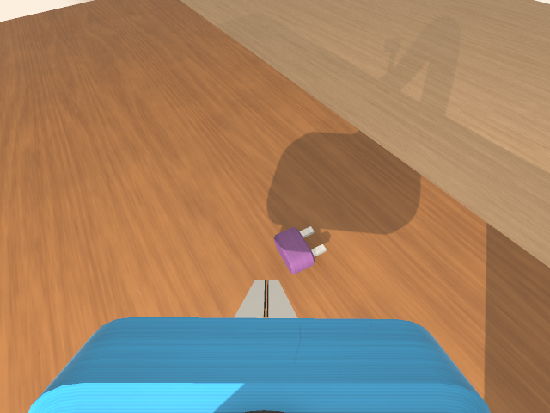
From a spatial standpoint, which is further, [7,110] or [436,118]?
[436,118]

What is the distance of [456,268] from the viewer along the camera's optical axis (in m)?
0.247

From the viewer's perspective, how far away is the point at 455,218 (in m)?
0.279

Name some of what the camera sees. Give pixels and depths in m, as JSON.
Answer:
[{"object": "plug", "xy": [296, 249], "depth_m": 0.242}]

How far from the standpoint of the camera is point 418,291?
23.6 cm

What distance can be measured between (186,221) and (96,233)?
9.4 cm

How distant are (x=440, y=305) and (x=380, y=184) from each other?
0.136 m

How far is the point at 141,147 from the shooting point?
0.370m

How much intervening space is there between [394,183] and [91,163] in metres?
0.379

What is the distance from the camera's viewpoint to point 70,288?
0.253m

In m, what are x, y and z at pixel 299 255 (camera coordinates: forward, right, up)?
(0.238, 0.021, -0.043)

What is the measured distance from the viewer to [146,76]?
1.599 feet

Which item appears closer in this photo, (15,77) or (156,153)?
(156,153)

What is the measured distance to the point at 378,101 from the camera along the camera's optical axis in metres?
2.022

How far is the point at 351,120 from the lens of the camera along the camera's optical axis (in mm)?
1902

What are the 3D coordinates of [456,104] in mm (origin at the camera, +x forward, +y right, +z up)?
(1951, 1298, 727)

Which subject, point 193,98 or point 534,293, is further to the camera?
point 193,98

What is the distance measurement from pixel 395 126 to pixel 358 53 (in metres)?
1.055
